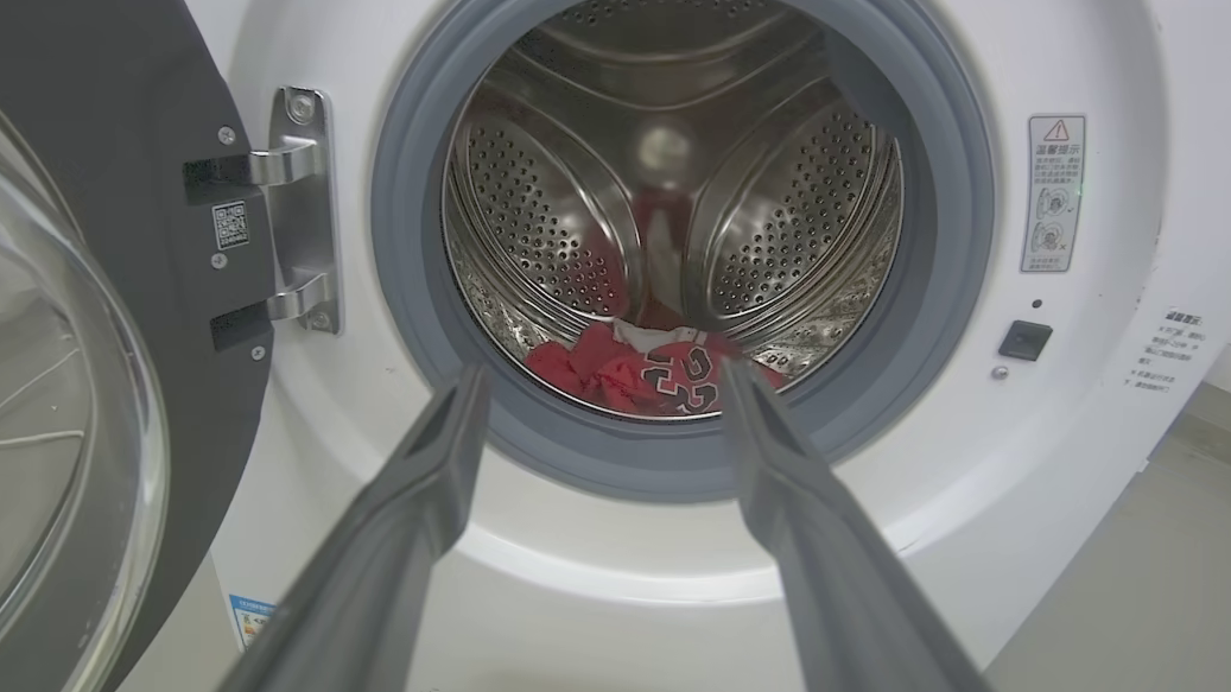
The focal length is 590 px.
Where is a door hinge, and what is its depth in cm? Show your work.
Position in the image: (289, 170)
Opposite edges: (284, 87), (299, 322)
Size in the image = √((299 - 284)² + (322 - 87)²) = 235 px
Physical size ≈ 12.6 cm
Depth = focal length × physical size / size in the image = 590 × 12.6 / 235 = 31.6 cm
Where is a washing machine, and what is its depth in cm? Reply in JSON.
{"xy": [937, 160], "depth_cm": 29.0}
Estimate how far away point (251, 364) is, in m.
0.311
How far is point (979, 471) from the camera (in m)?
0.368
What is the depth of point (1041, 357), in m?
0.333
